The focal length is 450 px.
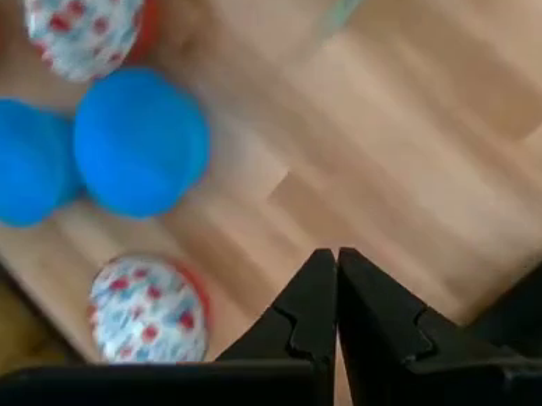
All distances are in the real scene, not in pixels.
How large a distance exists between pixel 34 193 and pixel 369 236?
31.3 cm

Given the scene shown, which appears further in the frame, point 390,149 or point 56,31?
point 56,31

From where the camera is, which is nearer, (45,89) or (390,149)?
(390,149)

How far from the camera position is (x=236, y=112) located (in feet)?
1.274

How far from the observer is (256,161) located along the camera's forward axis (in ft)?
1.279

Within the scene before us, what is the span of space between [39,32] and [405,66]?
30.4cm

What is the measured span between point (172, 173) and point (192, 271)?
106 mm

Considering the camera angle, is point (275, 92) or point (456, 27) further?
point (275, 92)

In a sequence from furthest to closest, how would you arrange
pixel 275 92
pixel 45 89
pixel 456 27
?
pixel 45 89 → pixel 275 92 → pixel 456 27

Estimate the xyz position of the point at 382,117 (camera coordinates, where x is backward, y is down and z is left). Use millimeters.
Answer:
(-343, -66, -86)

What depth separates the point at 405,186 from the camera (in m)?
0.346

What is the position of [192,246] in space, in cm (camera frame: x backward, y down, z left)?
(-43.0, 4.0, 7.3)

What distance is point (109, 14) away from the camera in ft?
1.316

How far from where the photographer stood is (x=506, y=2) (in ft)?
0.970

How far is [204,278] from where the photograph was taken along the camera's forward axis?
0.431m

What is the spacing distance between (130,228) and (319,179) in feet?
0.659

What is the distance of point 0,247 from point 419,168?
46.5cm

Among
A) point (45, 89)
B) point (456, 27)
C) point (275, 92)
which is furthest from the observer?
point (45, 89)

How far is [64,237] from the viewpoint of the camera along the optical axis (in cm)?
48.9

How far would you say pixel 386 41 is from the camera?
332 millimetres

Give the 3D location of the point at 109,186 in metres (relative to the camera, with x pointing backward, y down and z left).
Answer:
(-0.398, -0.015, 0.138)

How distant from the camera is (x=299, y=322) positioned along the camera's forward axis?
6.8 centimetres

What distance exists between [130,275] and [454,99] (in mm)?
316
